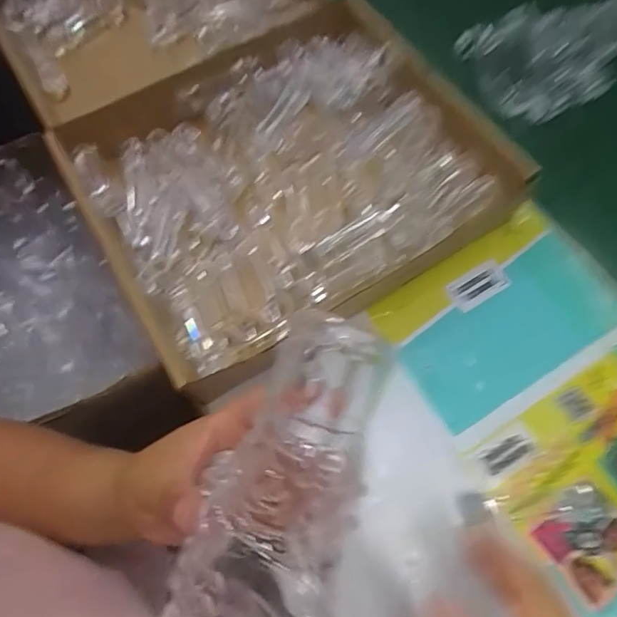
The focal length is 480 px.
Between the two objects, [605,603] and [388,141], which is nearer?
[605,603]

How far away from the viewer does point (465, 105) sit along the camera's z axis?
42.0 centimetres

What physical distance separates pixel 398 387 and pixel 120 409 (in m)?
0.28

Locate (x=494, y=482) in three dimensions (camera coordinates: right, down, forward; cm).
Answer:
(13.3, 12.4, 33.5)

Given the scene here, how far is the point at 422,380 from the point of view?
1.201ft

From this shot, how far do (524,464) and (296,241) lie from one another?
248 millimetres

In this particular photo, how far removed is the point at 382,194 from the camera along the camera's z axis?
1.301ft

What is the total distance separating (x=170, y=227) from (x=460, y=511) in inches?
12.17

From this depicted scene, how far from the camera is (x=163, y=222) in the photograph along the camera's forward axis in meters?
0.40

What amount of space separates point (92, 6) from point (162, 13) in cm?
7.3

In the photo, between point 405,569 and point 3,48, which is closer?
point 405,569

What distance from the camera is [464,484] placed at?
0.34 m

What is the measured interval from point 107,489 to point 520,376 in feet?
0.98

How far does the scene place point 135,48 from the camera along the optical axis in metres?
0.56

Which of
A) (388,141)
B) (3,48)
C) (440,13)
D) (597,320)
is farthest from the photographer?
(440,13)

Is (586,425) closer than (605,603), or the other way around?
(605,603)

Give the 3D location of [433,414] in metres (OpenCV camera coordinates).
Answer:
(0.095, 0.080, 0.356)

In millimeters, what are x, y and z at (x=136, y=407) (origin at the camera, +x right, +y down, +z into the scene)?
(-167, 96, 470)

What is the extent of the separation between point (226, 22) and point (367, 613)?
58.6 cm

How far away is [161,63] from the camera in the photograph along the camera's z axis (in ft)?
1.88

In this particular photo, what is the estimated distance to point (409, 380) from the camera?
1.202 ft

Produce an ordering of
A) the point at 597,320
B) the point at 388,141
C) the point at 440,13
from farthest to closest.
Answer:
the point at 440,13
the point at 388,141
the point at 597,320

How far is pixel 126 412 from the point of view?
0.47 m
